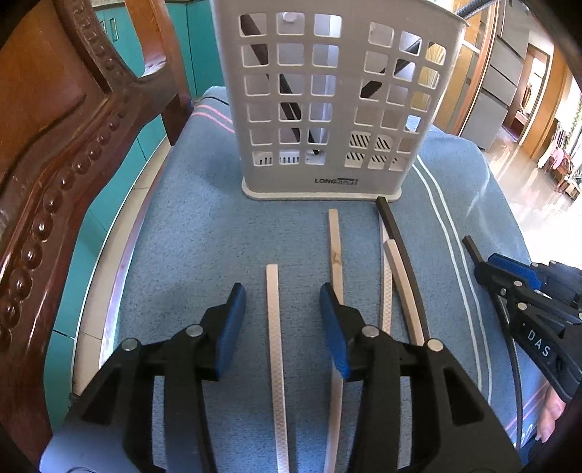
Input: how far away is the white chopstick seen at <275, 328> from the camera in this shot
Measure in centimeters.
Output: 10.8 centimeters
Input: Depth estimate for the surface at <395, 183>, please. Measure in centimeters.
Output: 14.9 centimeters
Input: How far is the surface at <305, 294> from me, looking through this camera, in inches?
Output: 4.8 inches
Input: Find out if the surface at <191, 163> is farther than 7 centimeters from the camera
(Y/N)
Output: Y
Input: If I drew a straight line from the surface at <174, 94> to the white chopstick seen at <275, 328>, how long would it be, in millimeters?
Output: 226 millimeters
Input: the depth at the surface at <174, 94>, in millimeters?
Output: 173 millimeters
